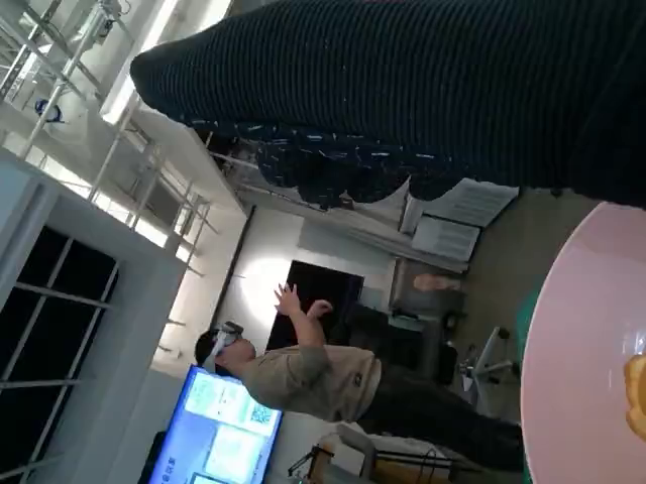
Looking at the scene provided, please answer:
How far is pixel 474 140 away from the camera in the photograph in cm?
6.9

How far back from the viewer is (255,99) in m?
0.082

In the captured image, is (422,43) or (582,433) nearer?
(422,43)

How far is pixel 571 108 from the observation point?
6.0 cm

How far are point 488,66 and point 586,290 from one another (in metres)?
0.245

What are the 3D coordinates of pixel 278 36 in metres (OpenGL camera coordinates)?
(-0.009, 0.040, -0.079)

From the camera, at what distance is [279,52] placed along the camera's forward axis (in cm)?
7.9

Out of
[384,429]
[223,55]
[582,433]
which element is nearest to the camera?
[223,55]

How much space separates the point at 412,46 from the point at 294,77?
0.074ft

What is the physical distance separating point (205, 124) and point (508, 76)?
0.060 metres

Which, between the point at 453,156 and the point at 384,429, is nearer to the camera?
the point at 453,156

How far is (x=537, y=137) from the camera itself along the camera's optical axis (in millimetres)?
64

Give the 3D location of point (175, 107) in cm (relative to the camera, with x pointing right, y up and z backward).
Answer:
(-3.2, 2.9, -8.8)

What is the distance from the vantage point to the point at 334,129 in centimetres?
7.9

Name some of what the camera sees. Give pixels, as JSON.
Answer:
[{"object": "monitor", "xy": [223, 429]}]

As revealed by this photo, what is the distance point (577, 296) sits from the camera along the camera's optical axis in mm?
259

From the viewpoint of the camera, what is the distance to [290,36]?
0.078 meters

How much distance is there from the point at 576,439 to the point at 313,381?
1.149m
